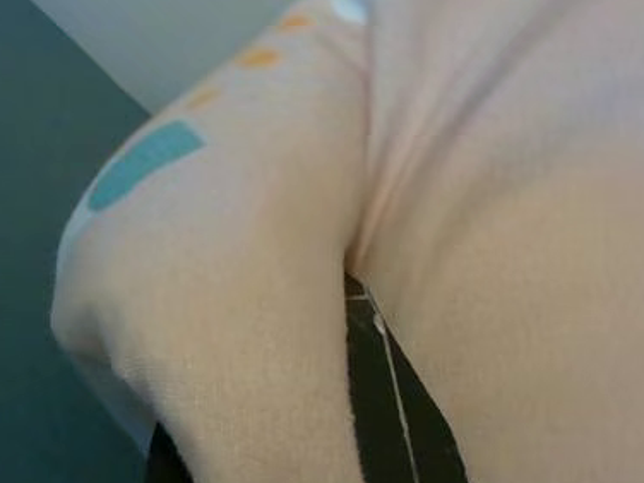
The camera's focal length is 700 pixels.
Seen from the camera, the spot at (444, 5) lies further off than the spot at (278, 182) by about 0.044 m.
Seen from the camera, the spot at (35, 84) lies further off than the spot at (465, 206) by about 0.374 m.
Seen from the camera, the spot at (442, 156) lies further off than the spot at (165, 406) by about 0.050 m.
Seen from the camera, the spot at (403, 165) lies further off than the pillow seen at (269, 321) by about 0.045 m.
